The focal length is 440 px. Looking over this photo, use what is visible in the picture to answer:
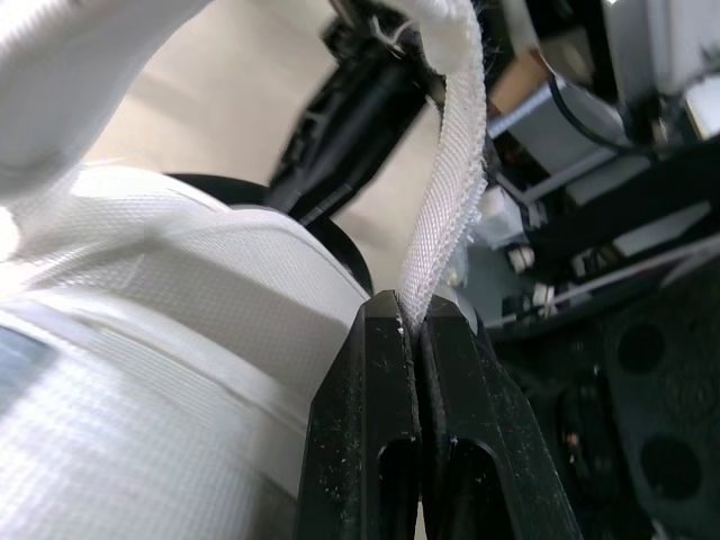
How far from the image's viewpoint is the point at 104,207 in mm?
82

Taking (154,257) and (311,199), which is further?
(311,199)

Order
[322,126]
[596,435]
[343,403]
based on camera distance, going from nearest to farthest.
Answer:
1. [343,403]
2. [322,126]
3. [596,435]

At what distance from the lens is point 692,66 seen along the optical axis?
113mm

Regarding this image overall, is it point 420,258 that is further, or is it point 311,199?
point 311,199

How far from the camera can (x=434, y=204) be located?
0.078 meters

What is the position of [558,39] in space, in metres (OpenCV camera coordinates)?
(0.060, -0.070, 0.133)

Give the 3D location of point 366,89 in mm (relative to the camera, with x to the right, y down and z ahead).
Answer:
(2, -57, 138)

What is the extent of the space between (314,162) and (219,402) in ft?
0.271

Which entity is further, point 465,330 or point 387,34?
point 387,34

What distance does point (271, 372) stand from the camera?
0.293ft

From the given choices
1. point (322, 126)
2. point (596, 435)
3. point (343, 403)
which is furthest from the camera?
point (596, 435)

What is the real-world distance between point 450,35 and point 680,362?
0.746 ft

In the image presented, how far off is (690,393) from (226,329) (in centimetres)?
23.0

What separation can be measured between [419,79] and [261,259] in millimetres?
85

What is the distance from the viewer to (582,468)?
26.7cm

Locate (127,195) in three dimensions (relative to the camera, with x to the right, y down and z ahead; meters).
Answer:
(-0.046, -0.015, 0.086)

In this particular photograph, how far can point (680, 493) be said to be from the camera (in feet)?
0.686

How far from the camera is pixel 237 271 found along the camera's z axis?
3.77 inches

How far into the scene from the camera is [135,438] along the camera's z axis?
6.4 cm

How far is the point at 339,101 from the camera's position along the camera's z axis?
13.7cm
